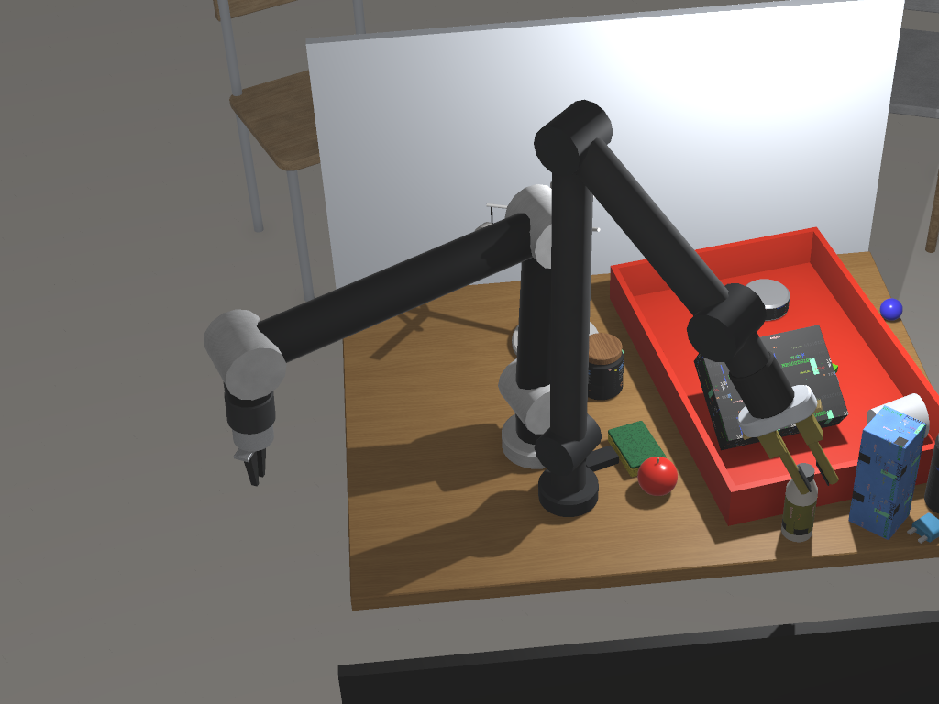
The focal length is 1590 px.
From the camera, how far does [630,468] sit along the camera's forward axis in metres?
2.570

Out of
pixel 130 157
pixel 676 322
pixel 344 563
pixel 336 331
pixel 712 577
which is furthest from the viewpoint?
pixel 130 157

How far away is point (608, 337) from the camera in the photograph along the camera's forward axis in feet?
8.863

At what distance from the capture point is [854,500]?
2.452m

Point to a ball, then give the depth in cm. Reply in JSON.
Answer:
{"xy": [891, 309], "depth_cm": 282.5}

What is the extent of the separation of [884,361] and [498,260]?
2.652 ft

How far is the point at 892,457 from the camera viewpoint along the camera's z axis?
2350mm

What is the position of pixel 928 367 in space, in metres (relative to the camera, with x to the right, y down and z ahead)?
(1.175, 0.039, 4.082)

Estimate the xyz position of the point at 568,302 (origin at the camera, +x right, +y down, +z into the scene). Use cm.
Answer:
(14.1, -7.1, 225.4)

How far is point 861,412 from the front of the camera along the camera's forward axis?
2669 millimetres

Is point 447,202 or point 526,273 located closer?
point 526,273

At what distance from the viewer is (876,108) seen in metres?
2.854

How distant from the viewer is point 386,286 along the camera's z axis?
226.9cm

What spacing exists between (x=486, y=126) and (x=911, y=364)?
83.6 cm

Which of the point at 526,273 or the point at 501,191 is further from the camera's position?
the point at 501,191

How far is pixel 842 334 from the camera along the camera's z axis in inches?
111.21

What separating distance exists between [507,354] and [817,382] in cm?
55.2

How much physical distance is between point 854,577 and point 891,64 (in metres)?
1.265

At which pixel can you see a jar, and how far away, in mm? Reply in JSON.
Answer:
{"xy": [604, 367], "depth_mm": 2671}
